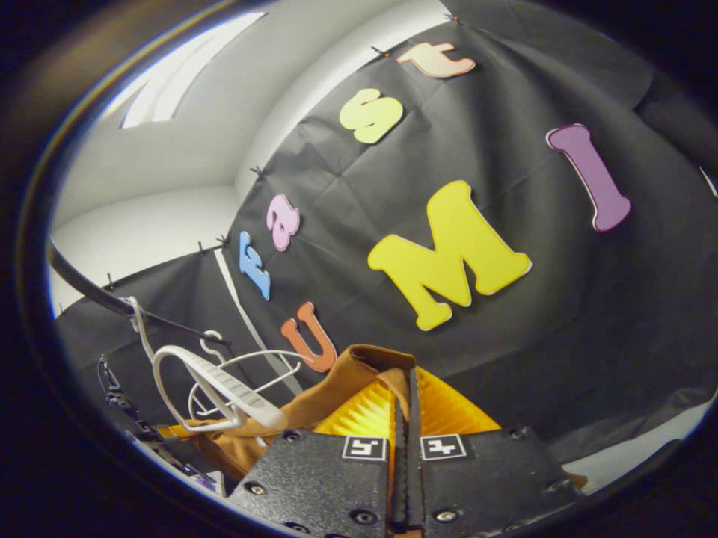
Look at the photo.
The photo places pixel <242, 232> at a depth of 119 cm.
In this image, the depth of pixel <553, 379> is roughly 39 cm.
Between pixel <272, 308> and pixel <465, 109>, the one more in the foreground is pixel <465, 109>.
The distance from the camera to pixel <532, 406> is 43 cm.
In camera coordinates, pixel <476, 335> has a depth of 51 cm.
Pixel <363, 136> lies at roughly 68 cm from the camera.
